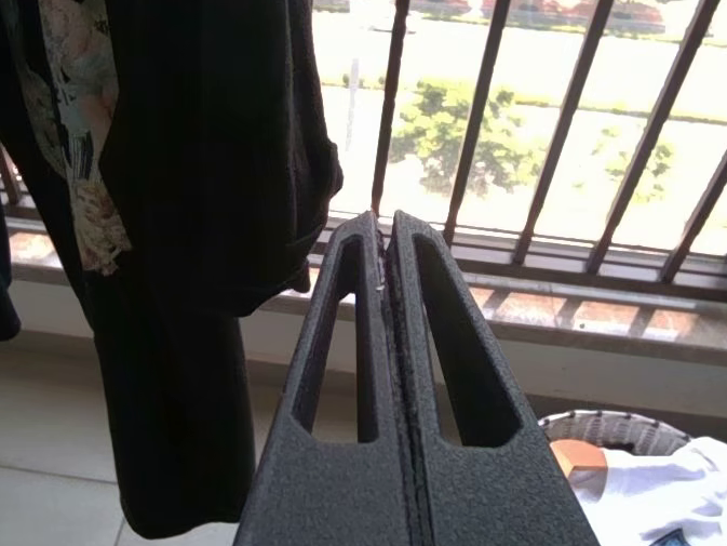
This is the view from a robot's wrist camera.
point-to-point distance pixel column 13, row 543–the white printed shirt at column 665, row 504 (metres): 1.07
the white printed shirt at column 665, row 504 distance from viewpoint (metres): 0.82
est. distance pixel column 715, row 394 to pixel column 617, row 300 (metres): 0.28
